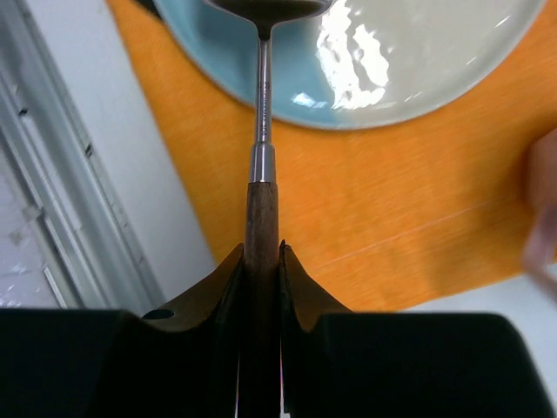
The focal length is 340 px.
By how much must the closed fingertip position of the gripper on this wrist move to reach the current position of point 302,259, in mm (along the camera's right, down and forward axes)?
(20, 9, 46)

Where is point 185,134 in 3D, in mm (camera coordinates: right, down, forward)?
(-51, -44, 187)

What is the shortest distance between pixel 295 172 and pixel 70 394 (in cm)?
16.6

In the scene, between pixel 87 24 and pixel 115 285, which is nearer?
pixel 87 24

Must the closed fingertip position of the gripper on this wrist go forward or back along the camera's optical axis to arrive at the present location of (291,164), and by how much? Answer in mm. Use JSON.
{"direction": "forward", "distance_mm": 38}

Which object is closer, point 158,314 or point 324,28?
point 158,314

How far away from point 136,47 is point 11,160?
0.330 ft

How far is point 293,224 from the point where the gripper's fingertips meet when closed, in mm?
47

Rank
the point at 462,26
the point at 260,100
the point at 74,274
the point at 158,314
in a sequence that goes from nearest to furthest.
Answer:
1. the point at 158,314
2. the point at 260,100
3. the point at 462,26
4. the point at 74,274

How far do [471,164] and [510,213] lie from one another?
0.04 m

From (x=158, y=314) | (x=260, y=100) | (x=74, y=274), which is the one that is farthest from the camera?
(x=74, y=274)

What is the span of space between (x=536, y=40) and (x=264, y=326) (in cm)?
19.9

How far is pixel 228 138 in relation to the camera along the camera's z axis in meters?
0.19

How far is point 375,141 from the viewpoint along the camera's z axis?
18.5 centimetres

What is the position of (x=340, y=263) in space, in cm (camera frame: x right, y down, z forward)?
(3.5, 2.8, 19.6)

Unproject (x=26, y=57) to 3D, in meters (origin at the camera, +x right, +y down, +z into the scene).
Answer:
(-0.142, -0.088, 0.189)

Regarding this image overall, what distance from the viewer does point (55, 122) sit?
0.641 ft

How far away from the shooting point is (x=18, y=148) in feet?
0.65

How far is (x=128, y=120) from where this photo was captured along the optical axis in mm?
192

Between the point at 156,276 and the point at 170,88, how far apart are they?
0.11 meters

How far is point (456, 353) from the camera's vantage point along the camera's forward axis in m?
0.03

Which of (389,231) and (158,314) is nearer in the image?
(158,314)

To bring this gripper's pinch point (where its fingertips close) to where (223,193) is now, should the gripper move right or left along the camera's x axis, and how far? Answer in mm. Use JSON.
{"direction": "left", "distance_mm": 25}

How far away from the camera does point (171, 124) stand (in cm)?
18.7

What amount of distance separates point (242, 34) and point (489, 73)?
0.13 metres

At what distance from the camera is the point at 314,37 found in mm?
174

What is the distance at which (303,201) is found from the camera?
0.625 feet
